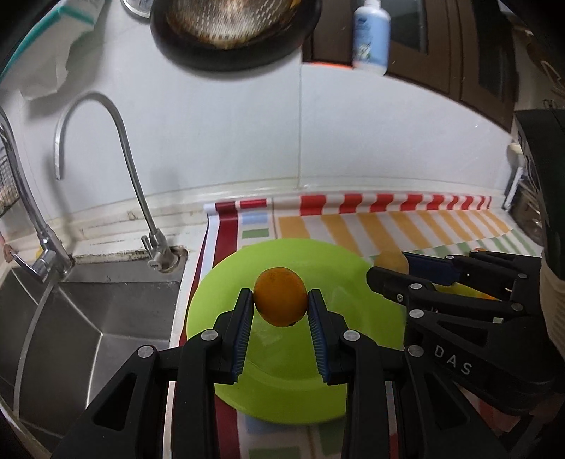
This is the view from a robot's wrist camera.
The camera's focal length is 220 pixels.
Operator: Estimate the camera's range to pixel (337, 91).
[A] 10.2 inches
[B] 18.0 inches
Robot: A
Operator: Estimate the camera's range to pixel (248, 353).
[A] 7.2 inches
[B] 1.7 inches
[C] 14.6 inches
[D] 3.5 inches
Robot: A
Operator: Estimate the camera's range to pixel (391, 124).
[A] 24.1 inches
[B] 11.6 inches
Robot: B
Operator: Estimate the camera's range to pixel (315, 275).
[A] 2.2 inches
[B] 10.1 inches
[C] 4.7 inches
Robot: B
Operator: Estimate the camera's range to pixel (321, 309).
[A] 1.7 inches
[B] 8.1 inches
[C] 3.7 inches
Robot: C
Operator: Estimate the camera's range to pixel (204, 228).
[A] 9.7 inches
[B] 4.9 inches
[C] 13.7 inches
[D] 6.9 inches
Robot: C
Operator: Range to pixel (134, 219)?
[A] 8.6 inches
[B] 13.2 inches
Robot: B
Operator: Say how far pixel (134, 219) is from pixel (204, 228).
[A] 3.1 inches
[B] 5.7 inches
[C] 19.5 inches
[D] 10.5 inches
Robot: B
